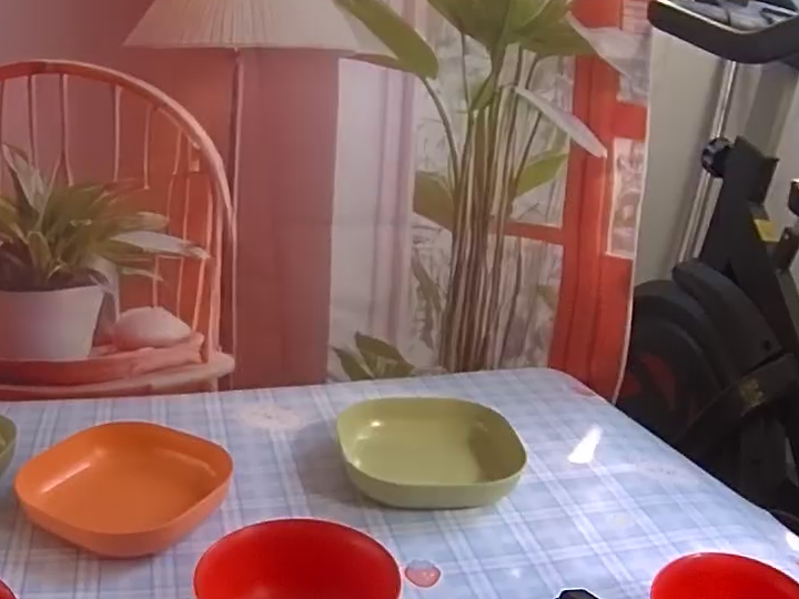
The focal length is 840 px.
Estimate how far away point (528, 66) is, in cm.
87.2
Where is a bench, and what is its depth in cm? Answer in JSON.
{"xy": [593, 506], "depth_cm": 62.8}
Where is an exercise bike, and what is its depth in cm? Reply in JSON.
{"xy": [759, 295], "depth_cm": 89.5}
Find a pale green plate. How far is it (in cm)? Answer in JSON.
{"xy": [432, 453], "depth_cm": 70.0}
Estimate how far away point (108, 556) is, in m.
0.57
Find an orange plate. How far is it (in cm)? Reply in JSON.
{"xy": [123, 486], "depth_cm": 64.6}
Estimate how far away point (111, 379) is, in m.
0.97
